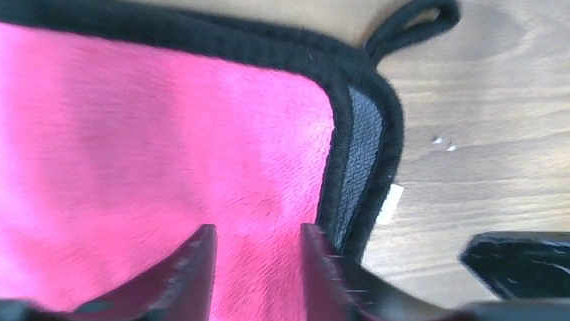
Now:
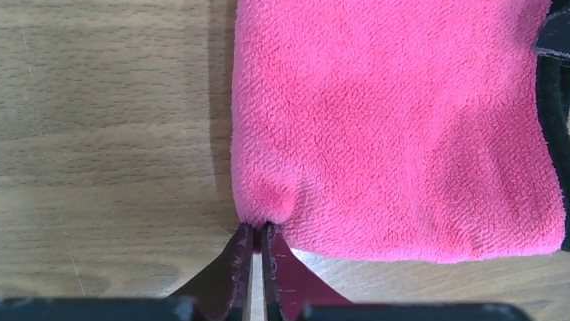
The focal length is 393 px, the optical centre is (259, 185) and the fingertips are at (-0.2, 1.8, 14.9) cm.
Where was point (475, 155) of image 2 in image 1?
[246, 285]
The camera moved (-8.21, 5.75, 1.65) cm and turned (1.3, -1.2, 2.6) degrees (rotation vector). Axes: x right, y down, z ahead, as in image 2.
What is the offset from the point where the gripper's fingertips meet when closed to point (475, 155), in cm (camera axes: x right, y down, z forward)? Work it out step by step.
In image 1: (246, 285)
Lens distortion: small
With the camera's turn undone = (246, 285) rotated by (-1.3, 1.2, -2.6) degrees = (259, 295)
Parallax in x = 259 − 475 = -216 px
Pixels from centre = 259 − 259 = 0 px
Depth = (focal length × move right − pixels from centre × move ahead) / parallax = (393 × (-8.21) − 0 × 1.65) / (-216) = (-3226.53 − 0) / (-216) = -3226.53 / (-216) = 14.9 cm
Right of the camera = (x − centre x) × depth / focal length = (475 − 259) × 14.9 / 393 = 8.2 cm
Down from the camera = (y − centre y) × depth / focal length = (155 − 185) × 14.9 / 393 = -1.1 cm
From the fingertips = (right, down, depth) − fingertips = (8.2, -1.1, 14.9) − (-0.2, 1.8, 14.9) = (8.4, -2.9, 0.0) cm
If I closed now, would that point be between the fingertips? no
